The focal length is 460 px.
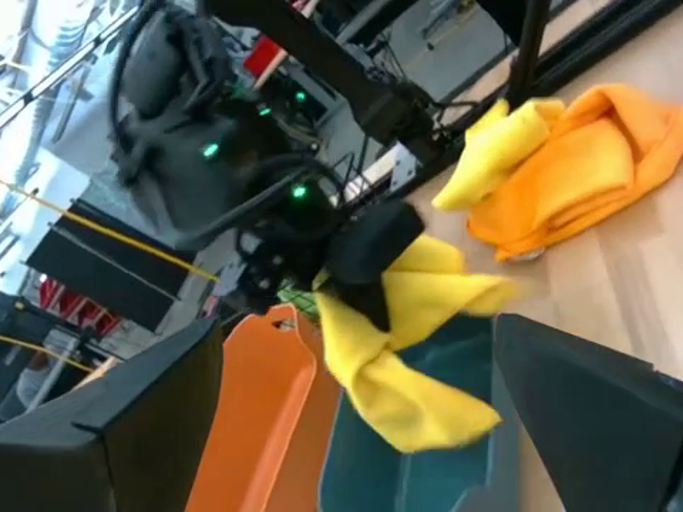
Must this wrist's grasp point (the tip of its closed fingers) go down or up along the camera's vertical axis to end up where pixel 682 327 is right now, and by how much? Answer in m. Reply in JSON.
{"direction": "down", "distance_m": 0.029}

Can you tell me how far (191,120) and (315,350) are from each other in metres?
0.308

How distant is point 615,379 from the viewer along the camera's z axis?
0.073 m

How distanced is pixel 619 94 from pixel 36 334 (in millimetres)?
3137

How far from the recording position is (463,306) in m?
0.333

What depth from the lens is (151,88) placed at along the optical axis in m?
0.298

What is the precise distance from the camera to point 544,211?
1.466 feet

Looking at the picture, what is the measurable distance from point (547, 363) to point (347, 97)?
0.569 metres

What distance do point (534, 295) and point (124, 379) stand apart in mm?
425

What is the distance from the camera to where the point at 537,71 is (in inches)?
24.48

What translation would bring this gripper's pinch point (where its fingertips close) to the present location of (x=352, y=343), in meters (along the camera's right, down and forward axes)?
(0.003, 0.042, 0.220)

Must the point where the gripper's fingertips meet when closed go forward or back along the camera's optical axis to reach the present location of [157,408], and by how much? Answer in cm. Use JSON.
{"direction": "back", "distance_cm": 3.8}

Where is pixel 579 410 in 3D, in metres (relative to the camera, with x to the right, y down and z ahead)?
(0.040, 0.026, 0.080)

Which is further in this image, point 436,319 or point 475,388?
point 475,388

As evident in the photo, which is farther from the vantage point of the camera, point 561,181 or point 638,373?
point 561,181

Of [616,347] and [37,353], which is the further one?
[37,353]

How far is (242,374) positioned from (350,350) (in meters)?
0.356

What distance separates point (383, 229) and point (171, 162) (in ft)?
0.435

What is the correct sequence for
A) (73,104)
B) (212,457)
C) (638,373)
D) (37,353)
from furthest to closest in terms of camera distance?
(73,104) > (37,353) > (212,457) > (638,373)

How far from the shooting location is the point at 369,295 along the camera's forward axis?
12.78 inches

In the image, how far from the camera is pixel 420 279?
1.111 ft

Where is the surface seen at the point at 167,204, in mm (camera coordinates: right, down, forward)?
(-102, -30, 263)

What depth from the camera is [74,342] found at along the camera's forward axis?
9.037ft

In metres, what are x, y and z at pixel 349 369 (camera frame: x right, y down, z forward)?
(0.005, 0.080, 0.326)

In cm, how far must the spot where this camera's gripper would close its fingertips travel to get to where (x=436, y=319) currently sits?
23.4

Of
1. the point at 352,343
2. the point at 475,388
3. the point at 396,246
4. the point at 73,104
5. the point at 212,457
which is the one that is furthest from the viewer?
the point at 73,104

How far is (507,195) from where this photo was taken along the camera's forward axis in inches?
18.57
